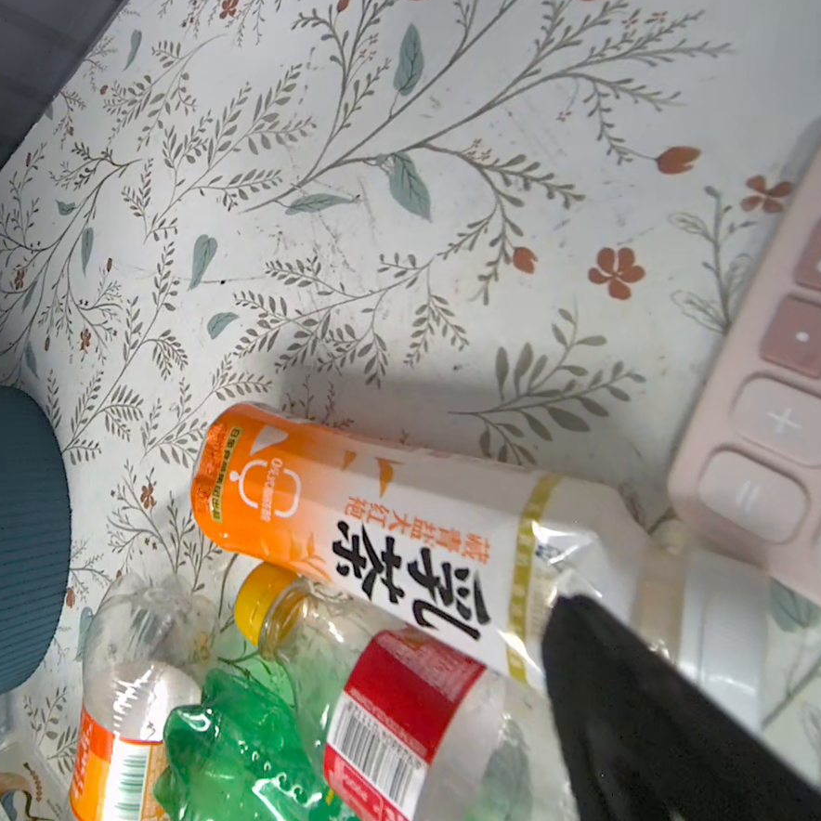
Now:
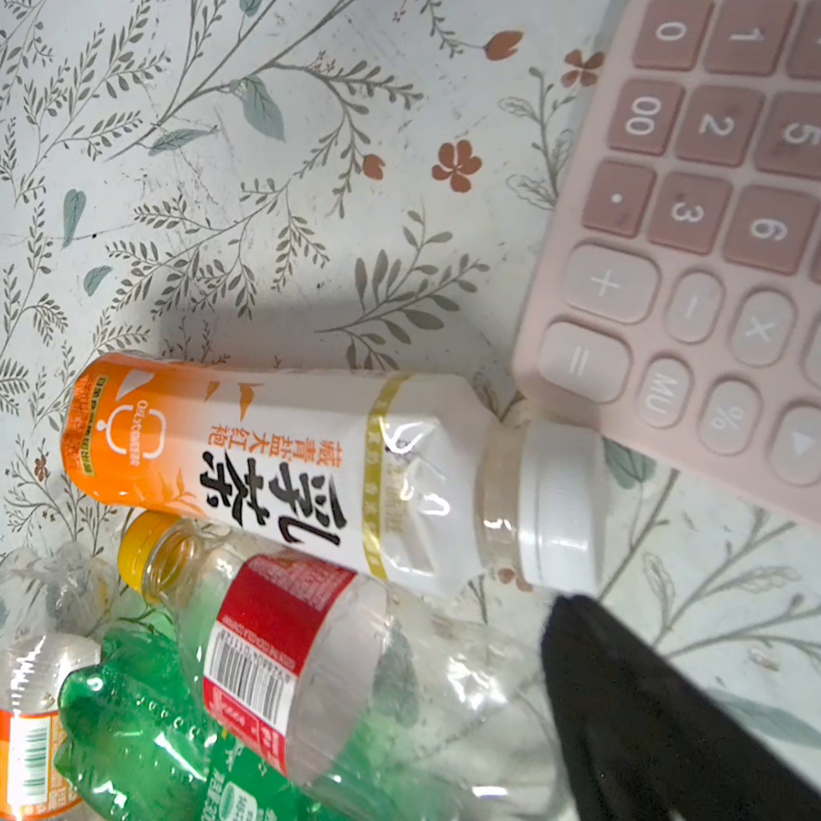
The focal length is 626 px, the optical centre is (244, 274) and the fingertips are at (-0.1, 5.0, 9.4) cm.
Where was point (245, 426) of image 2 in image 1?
[385, 503]
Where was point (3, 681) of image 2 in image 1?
[106, 701]
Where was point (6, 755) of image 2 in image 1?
[106, 775]
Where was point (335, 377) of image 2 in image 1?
[479, 468]
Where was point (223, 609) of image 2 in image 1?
[350, 681]
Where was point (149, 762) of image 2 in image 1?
[242, 809]
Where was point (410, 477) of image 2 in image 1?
[561, 586]
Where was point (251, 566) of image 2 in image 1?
[379, 642]
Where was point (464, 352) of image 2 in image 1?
[611, 459]
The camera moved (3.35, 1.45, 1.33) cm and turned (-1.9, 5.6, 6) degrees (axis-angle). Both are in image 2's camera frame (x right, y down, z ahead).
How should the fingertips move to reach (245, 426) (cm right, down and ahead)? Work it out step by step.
Match in image 1: (385, 503)
Lens distortion: small
Corrected for the turn = (385, 503) rotated by (1.9, -5.6, -6) degrees = (342, 463)
Disparity in x = 342 - 245 = 97 px
Pixels from centre = 342 - 244 = 98 px
Depth = (focal length * move right - pixels from centre * move ahead) / disparity = (626 * 3.35 - 98 * 1.33) / 97 = (2097.1 - 130.34) / 97 = 1966.76 / 97 = 20.3 cm
Right of the camera ≈ 0.1 cm
Down from the camera ≈ 4.6 cm
From the fingertips = (right, down, depth) - fingertips = (0.1, 4.6, 20.3) - (-0.1, 5.0, 9.4) = (0.2, -0.4, 10.9) cm
Would closing now pinch that exact spot? no
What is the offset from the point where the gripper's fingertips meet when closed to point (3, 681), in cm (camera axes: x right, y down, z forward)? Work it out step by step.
Match in image 1: (106, 701)
Lens distortion: small
Corrected for the turn = (106, 701) rotated by (1.9, -5.6, -6) degrees = (89, 696)
Disparity in x = 89 - 3 = 86 px
Pixels from centre = 89 - 244 = -155 px
Depth = (focal length * move right - pixels from centre * move ahead) / disparity = (626 * 3.35 - (-155) * 1.33) / 86 = (2097.1 - (-206.15)) / 86 = 2303.25 / 86 = 26.8 cm
Right of the camera ≈ -10.3 cm
Down from the camera ≈ 16.3 cm
From the fingertips = (right, down, depth) - fingertips = (-10.3, 16.3, 26.8) - (-0.1, 5.0, 9.4) = (-10.2, 11.3, 17.4) cm
Would closing now pinch that exact spot? no
